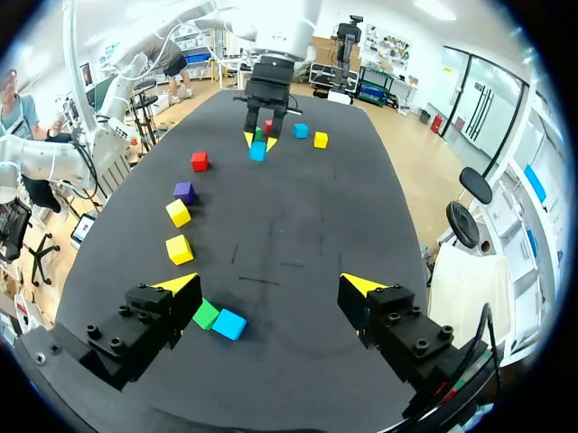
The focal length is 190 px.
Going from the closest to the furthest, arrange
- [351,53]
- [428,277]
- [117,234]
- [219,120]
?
[117,234], [219,120], [428,277], [351,53]

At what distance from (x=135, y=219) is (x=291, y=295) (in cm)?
31.6

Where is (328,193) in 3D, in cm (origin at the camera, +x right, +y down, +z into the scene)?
(10.3, -3.3, 37.1)

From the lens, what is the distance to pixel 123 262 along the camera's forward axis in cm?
24.4

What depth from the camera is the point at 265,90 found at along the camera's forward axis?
0.272 m

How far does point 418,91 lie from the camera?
287.7cm

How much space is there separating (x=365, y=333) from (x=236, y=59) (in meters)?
2.531

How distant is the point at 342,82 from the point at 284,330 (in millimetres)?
2746

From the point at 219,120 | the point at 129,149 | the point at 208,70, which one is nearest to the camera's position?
the point at 219,120

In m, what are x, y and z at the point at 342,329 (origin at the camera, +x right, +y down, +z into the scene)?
(0.092, 0.167, 0.216)

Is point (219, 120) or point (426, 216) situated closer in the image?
point (219, 120)

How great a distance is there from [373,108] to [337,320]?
3.823 metres

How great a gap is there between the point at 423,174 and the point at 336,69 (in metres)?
1.769

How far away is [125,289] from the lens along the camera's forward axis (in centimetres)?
21.7

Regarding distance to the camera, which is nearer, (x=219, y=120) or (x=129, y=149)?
(x=219, y=120)

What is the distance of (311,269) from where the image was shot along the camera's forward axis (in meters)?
0.273

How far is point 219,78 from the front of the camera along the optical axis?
3.316 meters

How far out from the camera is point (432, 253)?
43.31 inches

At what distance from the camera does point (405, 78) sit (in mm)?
2803

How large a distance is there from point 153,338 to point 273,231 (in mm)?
266

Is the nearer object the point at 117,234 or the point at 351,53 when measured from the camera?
the point at 117,234

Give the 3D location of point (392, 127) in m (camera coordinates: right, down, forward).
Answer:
(1.869, -1.331, 2.462)

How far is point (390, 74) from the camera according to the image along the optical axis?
2.811 meters
